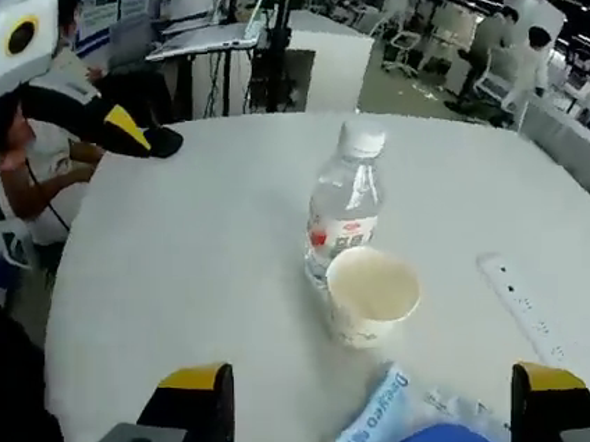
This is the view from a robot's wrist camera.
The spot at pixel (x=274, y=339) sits 27.4 centimetres from the camera.
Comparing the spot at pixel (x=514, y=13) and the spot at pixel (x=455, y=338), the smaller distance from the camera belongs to the spot at pixel (x=455, y=338).
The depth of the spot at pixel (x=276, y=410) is 22.2 centimetres.
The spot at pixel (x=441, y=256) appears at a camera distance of 35.6 centimetres.
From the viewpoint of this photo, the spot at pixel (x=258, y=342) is 27.1 centimetres away.
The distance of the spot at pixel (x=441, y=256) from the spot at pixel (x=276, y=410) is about 28.2 centimetres.
